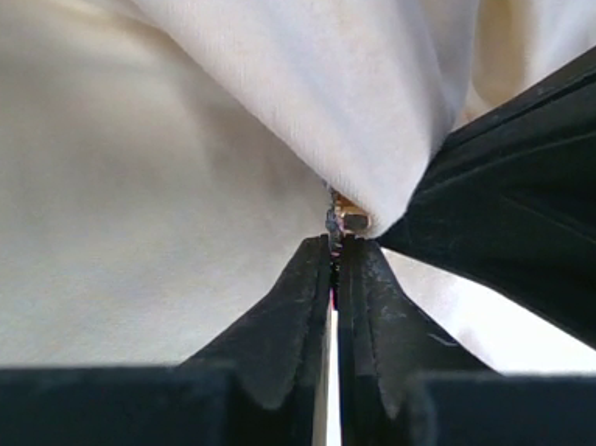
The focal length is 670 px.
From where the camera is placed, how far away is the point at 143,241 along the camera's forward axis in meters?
0.149

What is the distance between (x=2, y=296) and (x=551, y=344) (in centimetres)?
17.1

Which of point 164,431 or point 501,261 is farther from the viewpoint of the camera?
point 501,261

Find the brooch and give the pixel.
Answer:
(336, 212)

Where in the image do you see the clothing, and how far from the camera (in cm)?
(2, 87), 12.8 cm

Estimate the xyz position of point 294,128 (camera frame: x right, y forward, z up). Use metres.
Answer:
(0.000, 0.130, 0.019)

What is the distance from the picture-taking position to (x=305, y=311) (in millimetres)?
98

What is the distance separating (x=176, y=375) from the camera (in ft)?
0.114

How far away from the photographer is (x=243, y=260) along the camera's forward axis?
0.162 m

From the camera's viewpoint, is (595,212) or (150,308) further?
(150,308)

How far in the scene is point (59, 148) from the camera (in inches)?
5.32

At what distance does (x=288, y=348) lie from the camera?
0.279 feet

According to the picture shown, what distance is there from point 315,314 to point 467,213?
0.149 feet

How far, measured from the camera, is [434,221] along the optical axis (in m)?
0.133

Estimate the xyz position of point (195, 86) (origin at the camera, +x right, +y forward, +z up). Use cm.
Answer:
(-2.2, 14.6, 3.0)

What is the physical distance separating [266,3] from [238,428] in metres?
0.096

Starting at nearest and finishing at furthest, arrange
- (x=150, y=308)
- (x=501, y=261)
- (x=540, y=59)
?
(x=501, y=261) < (x=150, y=308) < (x=540, y=59)

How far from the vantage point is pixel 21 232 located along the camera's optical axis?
0.136m

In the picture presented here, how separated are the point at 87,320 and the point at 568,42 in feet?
0.524
